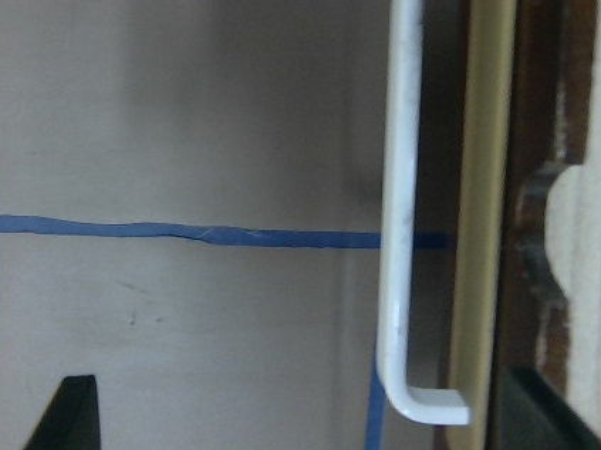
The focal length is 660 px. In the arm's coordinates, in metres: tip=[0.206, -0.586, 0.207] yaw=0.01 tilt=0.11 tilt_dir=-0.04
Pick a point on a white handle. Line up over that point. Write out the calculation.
White handle: pixel (435, 406)
Spot straight below the gripper: (226, 208)
Gap right in the image ≈ 0.063 m
Gap up in the image ≈ -0.045 m
Image right, in the arm's axes = (cos(yaw), sin(yaw)) = (cos(0.01), sin(0.01)) = (1.000, 0.010)
Image up, in the arm's axes = (-sin(yaw), cos(yaw)) = (-0.010, 1.000)
Move = gap right × image right + gap up × image up = 0.063 × (1.000, 0.010) + (-0.045) × (-0.010, 1.000) = (0.063, -0.044) m
Goal = tip + move = (0.206, -0.586) + (0.063, -0.044) = (0.269, -0.630) m
Length of the move = √(0.063² + (-0.044)²) = 0.077 m
Lined up to begin with (within 0.02 m)? 0.077 ≥ 0.02, so no
